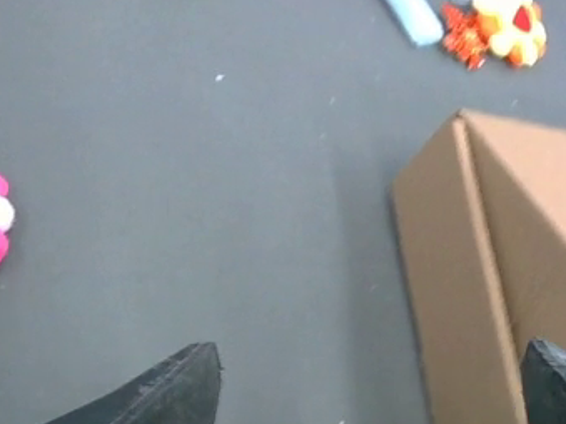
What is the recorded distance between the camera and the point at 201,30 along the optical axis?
1.177 feet

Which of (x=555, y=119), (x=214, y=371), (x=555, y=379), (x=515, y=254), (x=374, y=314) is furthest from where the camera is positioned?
(x=555, y=119)

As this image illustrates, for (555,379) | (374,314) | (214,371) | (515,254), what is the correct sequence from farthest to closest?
(374,314) → (515,254) → (214,371) → (555,379)

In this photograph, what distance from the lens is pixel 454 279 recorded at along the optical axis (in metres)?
0.280

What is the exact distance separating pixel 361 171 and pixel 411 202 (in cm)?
3.9

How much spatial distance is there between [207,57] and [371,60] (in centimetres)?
10.1

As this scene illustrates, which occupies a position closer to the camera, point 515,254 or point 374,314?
point 515,254

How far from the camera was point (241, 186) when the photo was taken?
318mm

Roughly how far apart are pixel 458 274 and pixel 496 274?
22 mm

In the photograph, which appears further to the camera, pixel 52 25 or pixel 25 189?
pixel 52 25

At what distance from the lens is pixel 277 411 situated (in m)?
0.267

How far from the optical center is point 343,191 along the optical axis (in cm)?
33.7

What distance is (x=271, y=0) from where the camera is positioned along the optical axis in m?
0.390

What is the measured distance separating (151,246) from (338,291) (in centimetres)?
8.7

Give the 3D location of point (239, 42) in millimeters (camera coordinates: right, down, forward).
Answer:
(-22, -90, 364)

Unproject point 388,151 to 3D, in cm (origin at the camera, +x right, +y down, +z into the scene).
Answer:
(5.9, -3.3, 36.3)

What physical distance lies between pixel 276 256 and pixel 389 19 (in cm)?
19.7

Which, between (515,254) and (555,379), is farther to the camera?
(515,254)

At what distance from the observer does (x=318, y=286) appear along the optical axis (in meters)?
0.304

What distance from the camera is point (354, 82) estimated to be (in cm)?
38.1

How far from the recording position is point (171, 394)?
0.118 metres

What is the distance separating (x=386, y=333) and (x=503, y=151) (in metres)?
0.099

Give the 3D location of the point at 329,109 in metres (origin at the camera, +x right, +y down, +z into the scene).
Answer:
(0.026, -0.056, 0.363)
